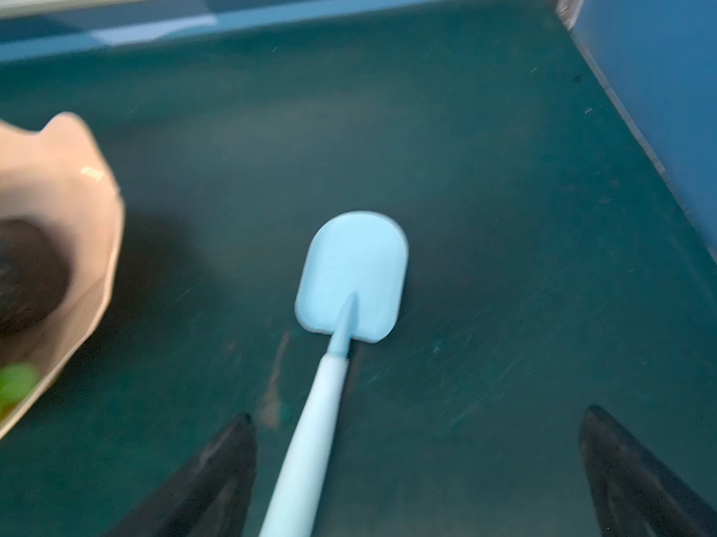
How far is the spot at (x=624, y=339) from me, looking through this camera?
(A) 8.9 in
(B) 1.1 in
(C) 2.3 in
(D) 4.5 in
A
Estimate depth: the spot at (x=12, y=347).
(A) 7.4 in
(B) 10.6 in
B
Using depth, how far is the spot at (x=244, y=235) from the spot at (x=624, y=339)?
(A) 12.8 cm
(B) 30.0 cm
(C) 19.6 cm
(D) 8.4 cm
B
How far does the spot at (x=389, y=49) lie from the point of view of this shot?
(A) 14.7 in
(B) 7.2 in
A
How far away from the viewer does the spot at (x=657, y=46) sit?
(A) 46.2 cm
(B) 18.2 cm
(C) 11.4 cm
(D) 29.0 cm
D
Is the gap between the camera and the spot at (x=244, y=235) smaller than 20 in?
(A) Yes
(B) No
A
